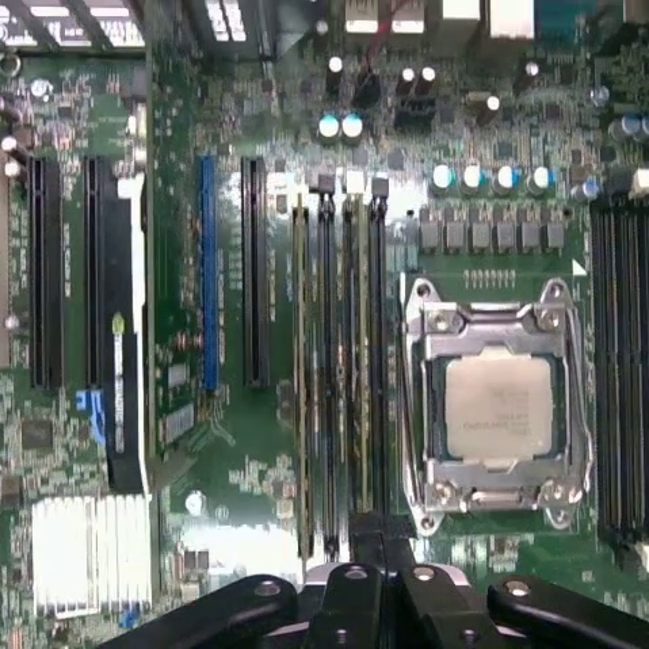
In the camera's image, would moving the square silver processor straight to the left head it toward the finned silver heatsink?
yes
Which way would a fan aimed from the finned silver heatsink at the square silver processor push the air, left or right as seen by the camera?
right
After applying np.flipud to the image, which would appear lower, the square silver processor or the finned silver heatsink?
the square silver processor
